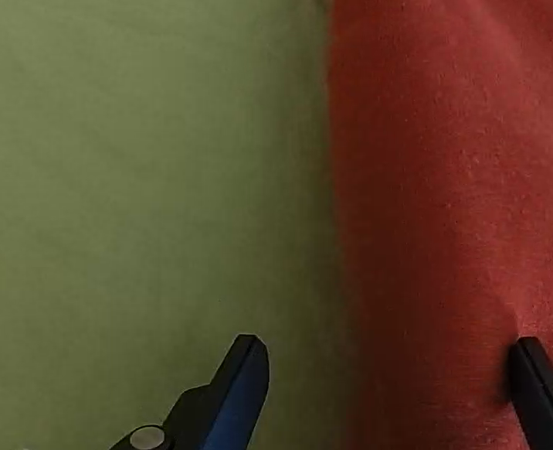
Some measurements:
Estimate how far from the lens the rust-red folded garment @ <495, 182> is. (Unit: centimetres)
Approx. 12.0 centimetres.
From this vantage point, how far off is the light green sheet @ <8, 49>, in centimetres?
Approx. 15.0 centimetres.
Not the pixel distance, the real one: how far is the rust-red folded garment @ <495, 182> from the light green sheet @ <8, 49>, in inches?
Approx. 6.8 inches.
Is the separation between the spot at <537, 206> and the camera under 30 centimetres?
Yes.
